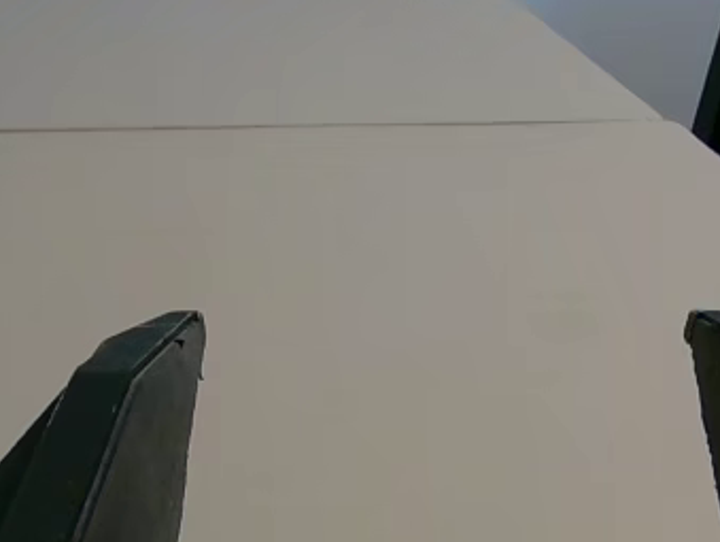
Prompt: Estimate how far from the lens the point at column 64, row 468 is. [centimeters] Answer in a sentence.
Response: The estimated depth of the point at column 64, row 468 from the camera is 8.5 cm.

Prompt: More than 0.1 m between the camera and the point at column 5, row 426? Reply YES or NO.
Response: YES.

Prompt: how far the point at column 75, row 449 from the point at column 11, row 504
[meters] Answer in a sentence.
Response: The direct distance between the point at column 75, row 449 and the point at column 11, row 504 works out to 0.009 m.

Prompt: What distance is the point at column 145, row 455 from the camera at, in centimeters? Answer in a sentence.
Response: Looking through the camera, the point at column 145, row 455 is about 9.8 cm away.

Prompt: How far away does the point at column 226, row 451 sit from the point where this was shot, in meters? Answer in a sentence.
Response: Looking through the camera, the point at column 226, row 451 is about 0.254 m away.

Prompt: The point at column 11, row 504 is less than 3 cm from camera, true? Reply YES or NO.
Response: NO.

